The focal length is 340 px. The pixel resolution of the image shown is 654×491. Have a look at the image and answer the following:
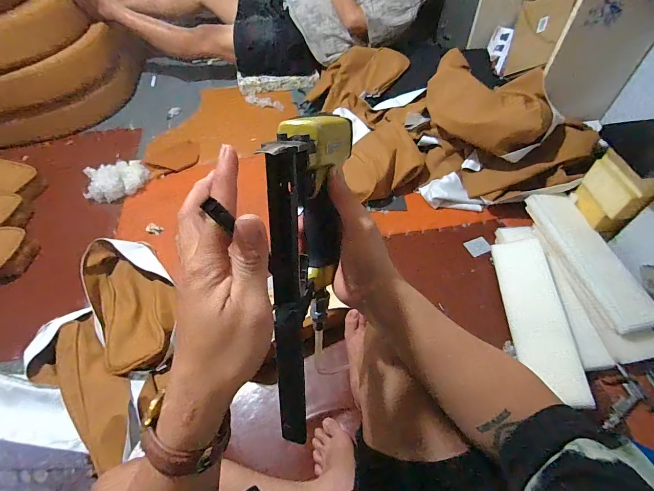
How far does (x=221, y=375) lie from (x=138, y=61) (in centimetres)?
180.3

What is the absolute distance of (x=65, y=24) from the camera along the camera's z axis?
138.5 centimetres

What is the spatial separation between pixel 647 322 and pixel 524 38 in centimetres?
104.1

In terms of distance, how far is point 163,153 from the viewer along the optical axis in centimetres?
132.9

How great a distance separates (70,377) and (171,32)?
1.33 m

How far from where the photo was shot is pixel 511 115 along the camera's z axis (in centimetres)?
97.8

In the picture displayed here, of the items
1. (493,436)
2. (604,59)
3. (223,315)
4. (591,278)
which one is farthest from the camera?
(604,59)

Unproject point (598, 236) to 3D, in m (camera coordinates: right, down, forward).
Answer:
(0.763, -0.025, 0.920)

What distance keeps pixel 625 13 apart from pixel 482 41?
0.47 meters

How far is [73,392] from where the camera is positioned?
2.471ft

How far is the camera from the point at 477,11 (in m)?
1.28

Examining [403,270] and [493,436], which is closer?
[493,436]

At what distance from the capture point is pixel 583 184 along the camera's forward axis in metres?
0.94

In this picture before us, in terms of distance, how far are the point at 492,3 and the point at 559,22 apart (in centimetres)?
29.2

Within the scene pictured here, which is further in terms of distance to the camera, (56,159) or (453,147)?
(56,159)

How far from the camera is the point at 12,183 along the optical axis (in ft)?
3.84

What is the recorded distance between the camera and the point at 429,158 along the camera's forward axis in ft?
3.76

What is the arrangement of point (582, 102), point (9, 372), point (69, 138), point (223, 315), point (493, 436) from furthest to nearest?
point (69, 138) → point (582, 102) → point (9, 372) → point (493, 436) → point (223, 315)

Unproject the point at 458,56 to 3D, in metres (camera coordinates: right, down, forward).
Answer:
(0.461, -0.659, 1.150)

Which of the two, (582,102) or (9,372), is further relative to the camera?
(582,102)

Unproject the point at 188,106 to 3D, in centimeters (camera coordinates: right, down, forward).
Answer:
(-60.0, -60.6, 148.3)

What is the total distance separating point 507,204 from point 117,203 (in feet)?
4.22

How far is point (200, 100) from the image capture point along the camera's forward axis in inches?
59.02
